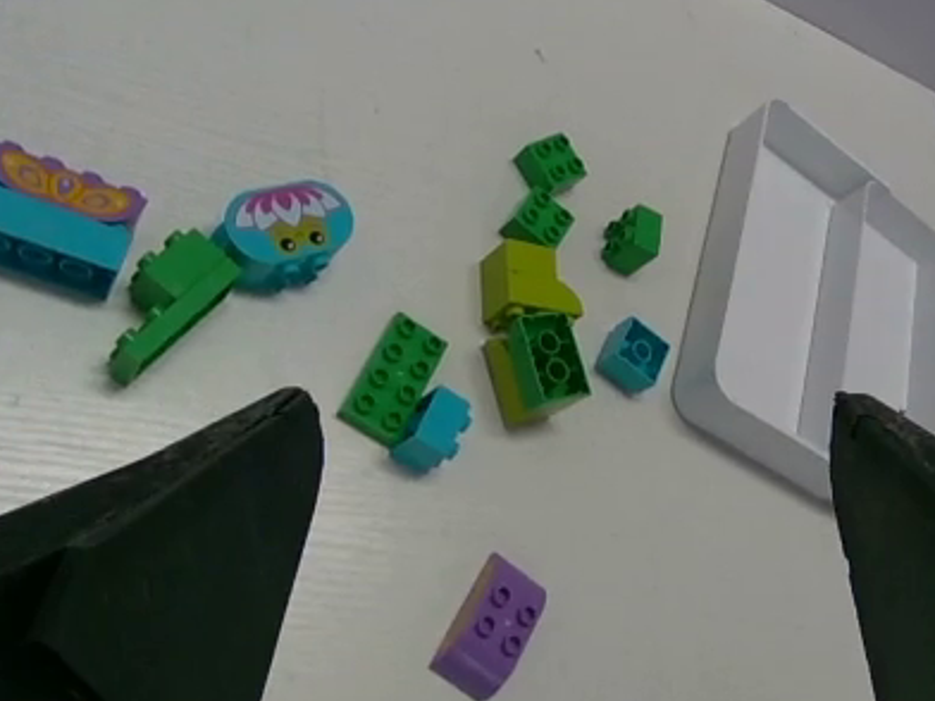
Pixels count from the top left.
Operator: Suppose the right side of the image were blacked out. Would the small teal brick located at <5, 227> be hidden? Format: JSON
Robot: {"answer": "no"}
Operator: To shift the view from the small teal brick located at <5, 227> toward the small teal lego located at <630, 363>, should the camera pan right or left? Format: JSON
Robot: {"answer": "right"}
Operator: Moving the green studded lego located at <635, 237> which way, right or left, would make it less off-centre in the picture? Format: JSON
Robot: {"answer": "left"}
